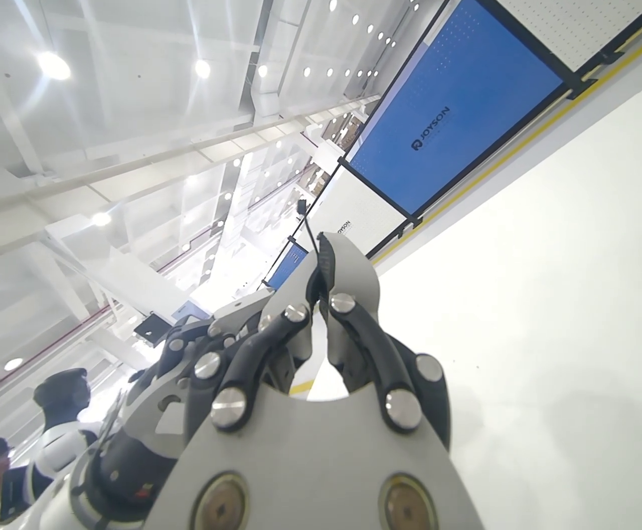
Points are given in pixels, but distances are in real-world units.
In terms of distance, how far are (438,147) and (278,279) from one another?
9.550 ft

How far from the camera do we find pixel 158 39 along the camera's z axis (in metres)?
6.168

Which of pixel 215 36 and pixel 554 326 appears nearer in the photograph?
pixel 554 326

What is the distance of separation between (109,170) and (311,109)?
29.227 ft

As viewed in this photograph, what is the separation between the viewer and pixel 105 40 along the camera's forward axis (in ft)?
17.510

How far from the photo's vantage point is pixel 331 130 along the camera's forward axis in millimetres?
11190

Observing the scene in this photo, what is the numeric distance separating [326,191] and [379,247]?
3.196 feet

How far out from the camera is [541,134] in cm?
166.6

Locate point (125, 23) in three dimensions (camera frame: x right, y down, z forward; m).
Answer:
(-4.959, -5.669, 5.443)

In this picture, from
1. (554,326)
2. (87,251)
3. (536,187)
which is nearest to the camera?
(554,326)

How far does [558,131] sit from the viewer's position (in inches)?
58.93

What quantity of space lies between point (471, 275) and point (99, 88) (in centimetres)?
918.1

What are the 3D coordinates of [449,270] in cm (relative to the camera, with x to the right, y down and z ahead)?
(20.2, 2.8, 36.6)

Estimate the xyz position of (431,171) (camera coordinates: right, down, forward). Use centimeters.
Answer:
(107.6, -81.9, 227.6)

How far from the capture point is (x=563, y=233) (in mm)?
239

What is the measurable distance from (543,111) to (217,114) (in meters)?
9.819

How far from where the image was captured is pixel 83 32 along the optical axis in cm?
494.4

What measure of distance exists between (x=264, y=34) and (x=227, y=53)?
1618 mm

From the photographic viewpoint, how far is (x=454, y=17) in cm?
169.0

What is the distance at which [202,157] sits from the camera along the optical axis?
24.680ft

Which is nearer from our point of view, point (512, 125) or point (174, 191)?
point (512, 125)

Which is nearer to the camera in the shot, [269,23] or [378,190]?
[378,190]

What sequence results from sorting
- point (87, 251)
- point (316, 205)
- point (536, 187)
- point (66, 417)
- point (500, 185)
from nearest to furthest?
point (536, 187), point (66, 417), point (500, 185), point (316, 205), point (87, 251)
